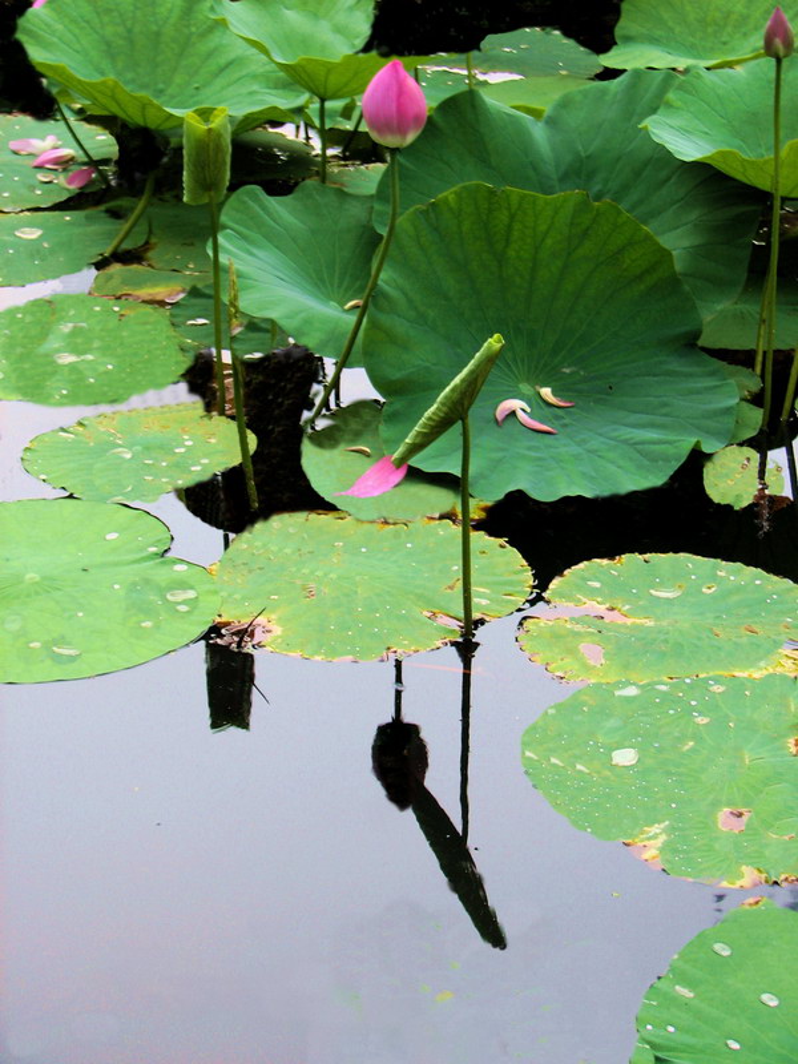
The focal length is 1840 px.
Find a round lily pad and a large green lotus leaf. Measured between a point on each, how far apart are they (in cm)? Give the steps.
Round lily pad: at (555, 343), depth ≈ 210.0 cm
Large green lotus leaf: at (599, 169), depth ≈ 227.7 cm
Offset across the image ≈ 24.3 cm
Depth offset = 227.7 − 210.0 = 17.7 cm
Straight-line distance = √(offset across the image² + depth offset²) = √(24.3² + 17.7²) = 30.1 cm
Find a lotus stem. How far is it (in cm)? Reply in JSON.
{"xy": [367, 291], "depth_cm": 211.0}
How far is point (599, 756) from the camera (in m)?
1.664
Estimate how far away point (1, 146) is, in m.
2.931
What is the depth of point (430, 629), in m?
1.824
